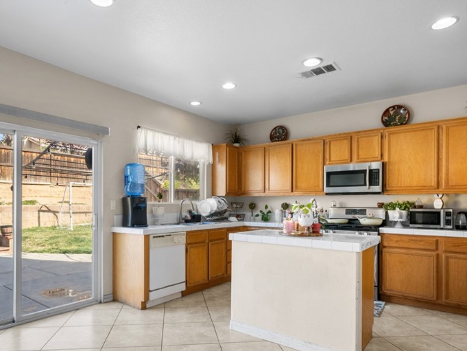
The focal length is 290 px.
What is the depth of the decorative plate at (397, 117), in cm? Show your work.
Edges: (381, 115), (410, 115)
True size ~ 41.6 cm
Size in the image = 410 - 381 = 29 px
Depth = focal length * true size / size in the image = 290 * 41.6 / 29 = 416.0 cm
